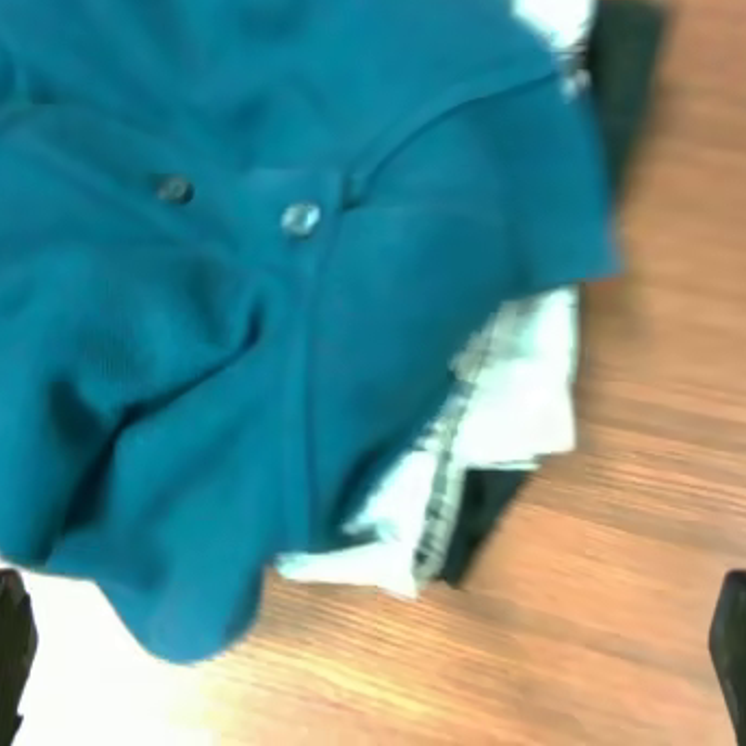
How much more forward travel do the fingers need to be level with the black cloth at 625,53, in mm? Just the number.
235
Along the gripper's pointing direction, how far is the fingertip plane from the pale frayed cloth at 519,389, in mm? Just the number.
146
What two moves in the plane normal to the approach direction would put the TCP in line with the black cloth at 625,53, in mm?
99 right and 58 up
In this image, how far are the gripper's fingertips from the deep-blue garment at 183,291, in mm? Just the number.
138
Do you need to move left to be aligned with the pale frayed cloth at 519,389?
no
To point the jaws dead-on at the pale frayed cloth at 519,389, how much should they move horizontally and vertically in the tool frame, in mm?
50 right and 46 down
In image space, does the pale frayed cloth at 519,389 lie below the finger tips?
no
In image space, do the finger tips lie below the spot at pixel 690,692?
no
